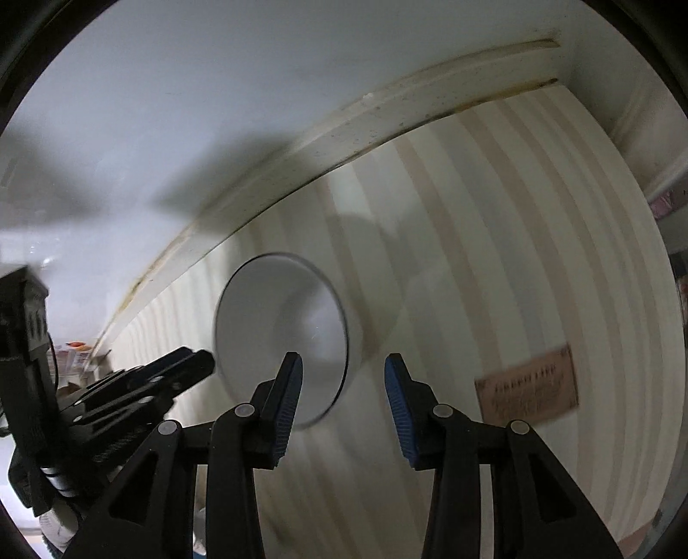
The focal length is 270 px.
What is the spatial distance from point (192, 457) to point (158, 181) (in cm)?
20.1

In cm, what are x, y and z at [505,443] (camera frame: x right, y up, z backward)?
(4.8, -4.5, -6.0)

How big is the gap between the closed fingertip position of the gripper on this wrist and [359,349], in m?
0.060

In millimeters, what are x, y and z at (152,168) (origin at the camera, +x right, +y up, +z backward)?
(-147, 94, -146)

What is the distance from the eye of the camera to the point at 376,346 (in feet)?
0.600

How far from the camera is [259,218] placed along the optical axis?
23.7 centimetres

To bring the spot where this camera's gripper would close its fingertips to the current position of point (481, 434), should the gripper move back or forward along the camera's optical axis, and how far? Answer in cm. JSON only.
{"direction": "back", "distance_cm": 6.3}

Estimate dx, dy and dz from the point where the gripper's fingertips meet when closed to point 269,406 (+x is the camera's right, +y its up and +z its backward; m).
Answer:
(-0.026, 0.000, 0.051)

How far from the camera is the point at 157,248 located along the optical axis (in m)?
0.245

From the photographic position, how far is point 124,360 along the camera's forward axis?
0.426 m

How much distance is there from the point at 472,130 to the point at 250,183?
0.589 ft

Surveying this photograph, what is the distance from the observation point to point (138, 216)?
0.606ft

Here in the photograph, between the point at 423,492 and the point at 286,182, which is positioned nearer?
the point at 423,492

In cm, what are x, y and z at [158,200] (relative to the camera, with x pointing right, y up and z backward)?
(-16.3, 8.1, -18.0)

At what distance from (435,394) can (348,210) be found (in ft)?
0.481

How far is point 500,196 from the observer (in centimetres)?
14.6

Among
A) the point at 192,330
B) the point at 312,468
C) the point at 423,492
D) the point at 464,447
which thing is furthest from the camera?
the point at 192,330

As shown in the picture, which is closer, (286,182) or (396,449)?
(396,449)

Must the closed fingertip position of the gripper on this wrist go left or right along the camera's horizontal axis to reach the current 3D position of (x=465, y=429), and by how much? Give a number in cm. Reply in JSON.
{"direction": "right", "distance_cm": 3.4}

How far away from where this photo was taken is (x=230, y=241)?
0.835 feet

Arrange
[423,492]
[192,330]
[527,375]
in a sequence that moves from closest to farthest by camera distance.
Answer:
[527,375] < [423,492] < [192,330]

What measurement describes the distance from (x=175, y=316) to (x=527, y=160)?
41.2cm

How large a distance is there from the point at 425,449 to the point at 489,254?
130 millimetres

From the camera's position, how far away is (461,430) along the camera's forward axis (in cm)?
6.5

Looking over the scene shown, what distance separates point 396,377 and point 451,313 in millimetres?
84

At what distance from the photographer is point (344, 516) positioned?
188 millimetres

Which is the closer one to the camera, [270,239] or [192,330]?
[270,239]
